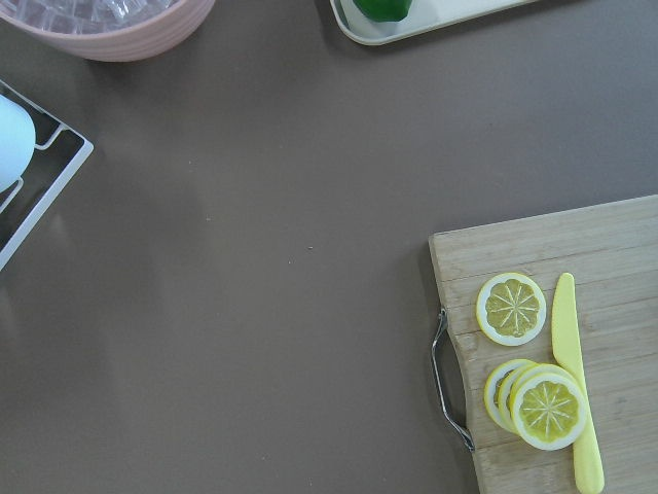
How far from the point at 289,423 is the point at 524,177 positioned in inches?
11.41

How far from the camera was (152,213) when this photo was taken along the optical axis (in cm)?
39.9

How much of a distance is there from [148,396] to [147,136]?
21.5 centimetres

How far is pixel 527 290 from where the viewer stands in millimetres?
385

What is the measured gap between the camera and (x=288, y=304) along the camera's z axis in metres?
0.40

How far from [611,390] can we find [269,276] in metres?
0.29

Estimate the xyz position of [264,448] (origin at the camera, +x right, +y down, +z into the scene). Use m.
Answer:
(-0.051, 0.157, 0.380)

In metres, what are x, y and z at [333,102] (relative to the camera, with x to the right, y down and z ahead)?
(0.004, -0.129, 0.420)

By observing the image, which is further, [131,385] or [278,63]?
[278,63]

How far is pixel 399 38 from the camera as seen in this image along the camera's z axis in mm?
422

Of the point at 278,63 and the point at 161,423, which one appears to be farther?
the point at 278,63

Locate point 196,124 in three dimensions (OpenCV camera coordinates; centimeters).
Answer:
(-11.4, -10.8, 41.1)

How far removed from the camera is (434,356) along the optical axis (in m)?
0.39

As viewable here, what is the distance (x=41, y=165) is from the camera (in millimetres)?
389

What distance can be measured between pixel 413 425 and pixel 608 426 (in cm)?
15.3

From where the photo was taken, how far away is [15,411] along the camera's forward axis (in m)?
0.37

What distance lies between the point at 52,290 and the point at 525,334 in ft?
1.25

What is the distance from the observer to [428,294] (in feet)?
1.32

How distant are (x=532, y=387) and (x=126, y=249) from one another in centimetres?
33.9

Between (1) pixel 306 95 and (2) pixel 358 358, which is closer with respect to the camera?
(2) pixel 358 358

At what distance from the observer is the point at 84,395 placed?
37.8cm
